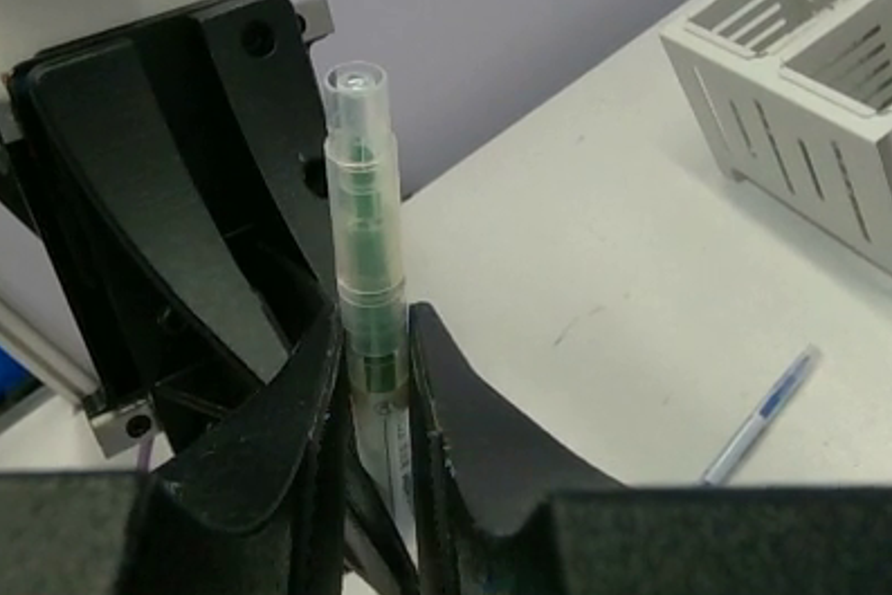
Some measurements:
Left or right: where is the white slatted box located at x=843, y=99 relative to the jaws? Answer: right
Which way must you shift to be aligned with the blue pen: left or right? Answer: right
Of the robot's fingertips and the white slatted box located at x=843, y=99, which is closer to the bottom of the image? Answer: the robot's fingertips
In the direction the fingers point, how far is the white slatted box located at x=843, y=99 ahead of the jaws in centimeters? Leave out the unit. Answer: 23.4
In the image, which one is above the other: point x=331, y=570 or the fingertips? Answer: the fingertips
